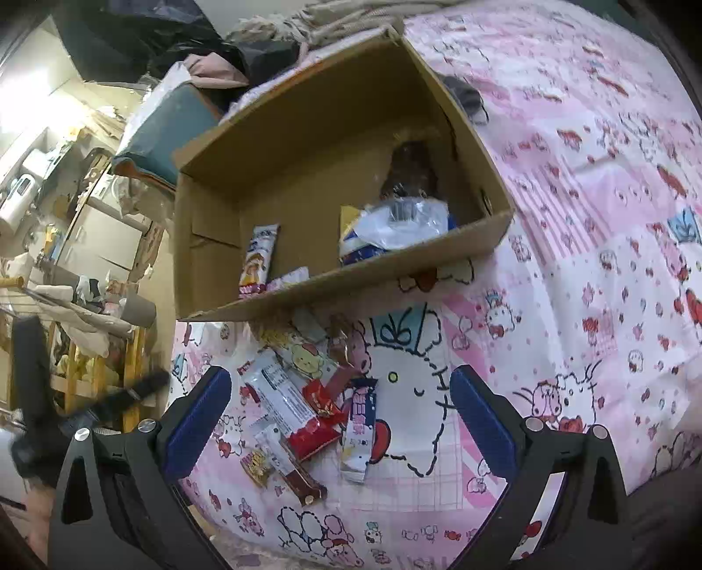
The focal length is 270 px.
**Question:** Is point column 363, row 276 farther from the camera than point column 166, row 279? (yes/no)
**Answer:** no

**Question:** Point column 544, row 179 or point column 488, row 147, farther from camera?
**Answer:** point column 488, row 147

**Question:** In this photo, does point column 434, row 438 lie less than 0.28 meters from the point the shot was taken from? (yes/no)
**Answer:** yes

